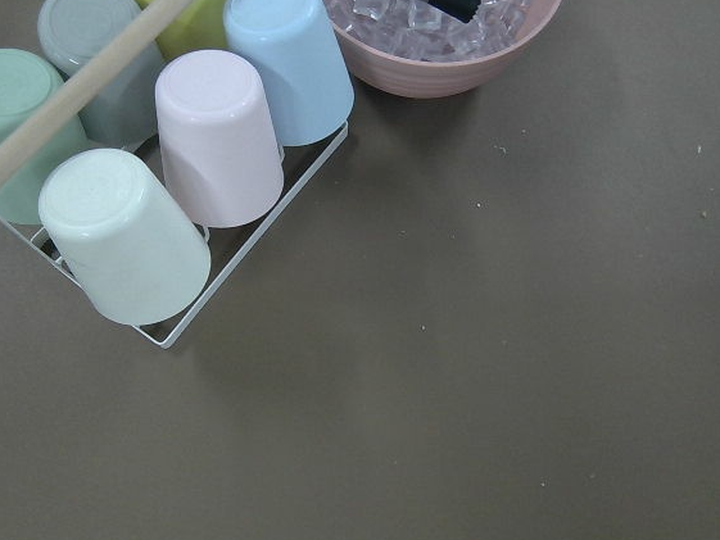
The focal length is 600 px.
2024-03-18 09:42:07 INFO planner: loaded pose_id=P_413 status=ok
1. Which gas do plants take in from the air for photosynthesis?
Carbon dioxide
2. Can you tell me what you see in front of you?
Several upside-down cups in pastel colours sit in a white wire rack with a wooden handle, next to a pink bowl of clear ice-like cubes on a dark grey-brown surface.
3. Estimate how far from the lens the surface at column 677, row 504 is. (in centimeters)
Around 41.0 centimeters.
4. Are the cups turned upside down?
Yes, they are.
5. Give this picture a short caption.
Pastel cups beside a bowl of ice
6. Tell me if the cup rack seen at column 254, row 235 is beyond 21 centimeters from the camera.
Yes.
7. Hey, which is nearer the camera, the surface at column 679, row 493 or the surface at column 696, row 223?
The surface at column 679, row 493.
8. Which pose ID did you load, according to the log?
P_413
